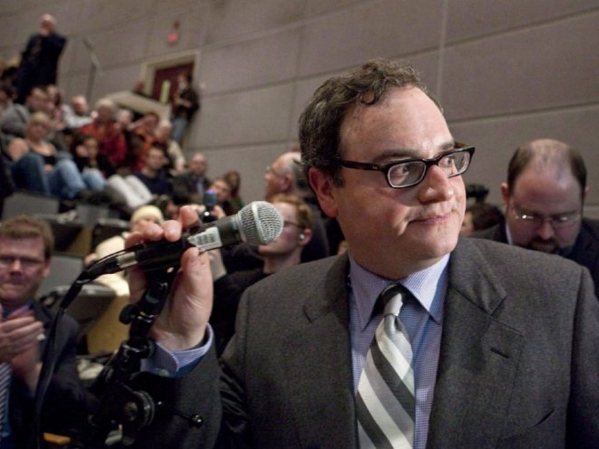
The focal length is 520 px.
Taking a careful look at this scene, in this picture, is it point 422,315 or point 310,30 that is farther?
point 310,30

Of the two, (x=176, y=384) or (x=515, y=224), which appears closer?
(x=176, y=384)

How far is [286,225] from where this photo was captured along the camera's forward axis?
2275 mm

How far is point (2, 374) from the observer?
5.50ft

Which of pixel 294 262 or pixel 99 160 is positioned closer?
pixel 294 262

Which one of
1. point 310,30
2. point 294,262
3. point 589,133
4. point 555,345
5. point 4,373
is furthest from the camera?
point 310,30

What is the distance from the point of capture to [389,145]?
0.97m

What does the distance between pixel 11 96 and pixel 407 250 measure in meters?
6.49

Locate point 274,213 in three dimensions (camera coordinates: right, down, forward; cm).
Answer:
(-5, -2, 96)

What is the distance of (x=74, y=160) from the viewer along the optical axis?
584 centimetres

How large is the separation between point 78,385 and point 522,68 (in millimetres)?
3886

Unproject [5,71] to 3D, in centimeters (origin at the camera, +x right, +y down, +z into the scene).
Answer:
(-450, -235, 790)

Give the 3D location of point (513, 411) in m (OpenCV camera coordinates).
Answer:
(0.36, 0.32, 0.89)

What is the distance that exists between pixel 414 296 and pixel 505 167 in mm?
3453

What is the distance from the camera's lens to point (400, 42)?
4.95 metres

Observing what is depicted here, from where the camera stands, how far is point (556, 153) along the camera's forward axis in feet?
5.96

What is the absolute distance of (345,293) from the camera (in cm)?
112

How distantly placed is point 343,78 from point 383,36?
14.3ft

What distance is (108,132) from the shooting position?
6.41 m

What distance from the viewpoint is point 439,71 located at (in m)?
4.64

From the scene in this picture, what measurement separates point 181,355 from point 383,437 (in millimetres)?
416

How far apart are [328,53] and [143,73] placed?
3.60 m

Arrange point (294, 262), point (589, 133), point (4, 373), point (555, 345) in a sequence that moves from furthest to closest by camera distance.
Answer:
point (589, 133)
point (294, 262)
point (4, 373)
point (555, 345)
